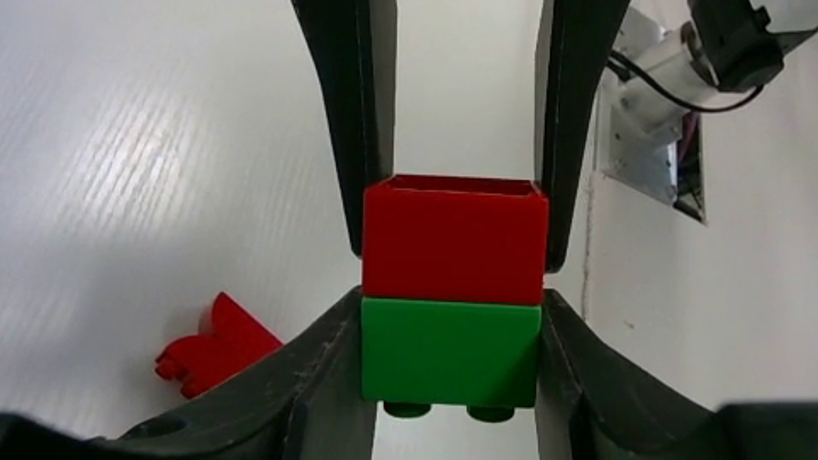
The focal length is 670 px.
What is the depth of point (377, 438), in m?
0.376
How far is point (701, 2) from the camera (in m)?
0.500
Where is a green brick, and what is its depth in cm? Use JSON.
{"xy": [428, 352], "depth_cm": 12.3}
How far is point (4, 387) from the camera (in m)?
0.291
